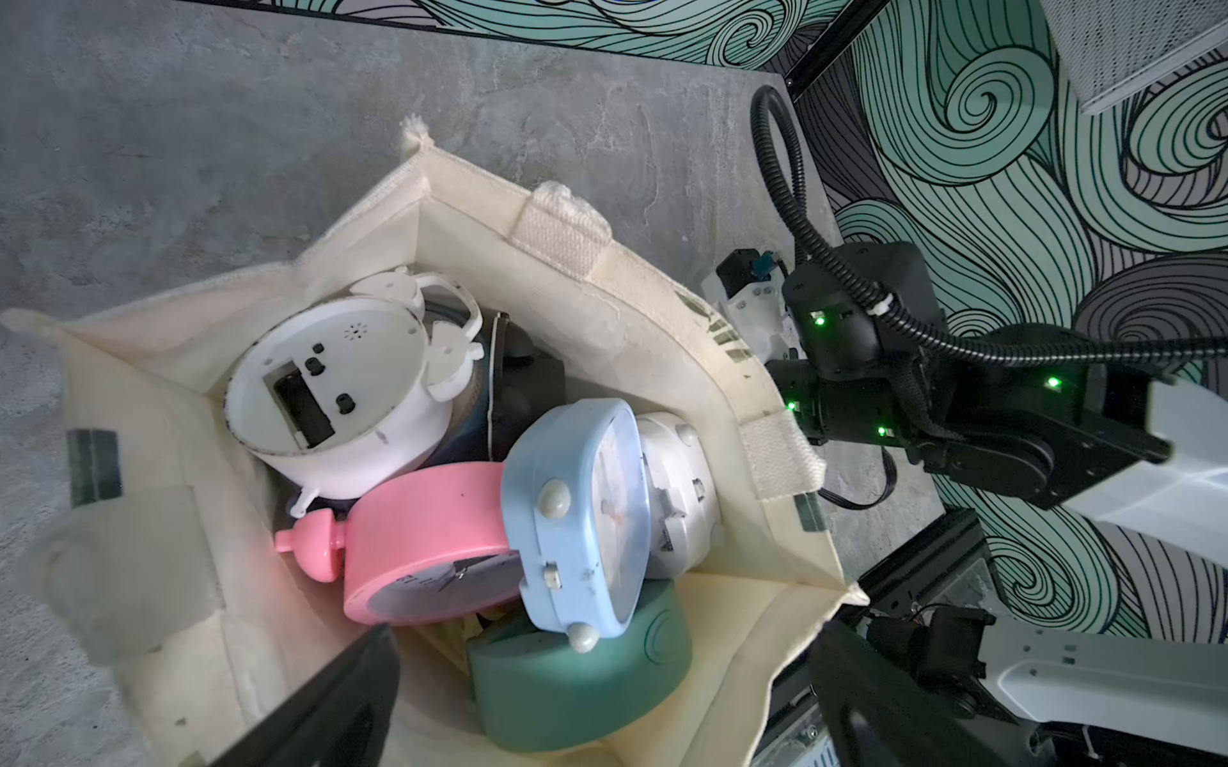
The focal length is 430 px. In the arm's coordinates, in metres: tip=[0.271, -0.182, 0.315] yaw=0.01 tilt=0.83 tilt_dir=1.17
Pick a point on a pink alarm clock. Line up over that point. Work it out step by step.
Pink alarm clock: at (432, 528)
Going straight down, the gripper lands at: (492, 568)
Error right in the picture ≈ -0.033 m
Error up in the picture ≈ 0.019 m
Picture right, in the arm's axes = (cos(yaw), sin(yaw)) = (cos(0.01), sin(0.01)) = (1.000, 0.010)
Picture up, in the arm's axes = (-sin(yaw), cos(yaw)) = (-0.010, 1.000)
Move = error right × picture right + error up × picture up = -0.033 × (1.000, 0.010) + 0.019 × (-0.010, 1.000) = (-0.033, 0.019) m
New position = tip + move = (0.271, -0.182) + (-0.033, 0.019) = (0.238, -0.163) m
Length of the move = √((-0.033)² + 0.019²) = 0.038 m
Already lined up (within 0.02 m)? 0.038 ≥ 0.02, so no
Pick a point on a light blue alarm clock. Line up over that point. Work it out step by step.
Light blue alarm clock: at (577, 515)
Going straight down, the gripper lands at: (492, 568)
Error right in the picture ≈ 0.017 m
Error up in the picture ≈ 0.025 m
Picture right, in the arm's axes = (cos(yaw), sin(yaw)) = (cos(0.01), sin(0.01)) = (1.000, 0.010)
Picture up, in the arm's axes = (-sin(yaw), cos(yaw)) = (-0.010, 1.000)
Move = error right × picture right + error up × picture up = 0.017 × (1.000, 0.010) + 0.025 × (-0.010, 1.000) = (0.017, 0.025) m
New position = tip + move = (0.271, -0.182) + (0.017, 0.025) = (0.288, -0.157) m
Length of the move = √(0.017² + 0.025²) = 0.030 m
Already lined up (within 0.02 m)? 0.030 ≥ 0.02, so no
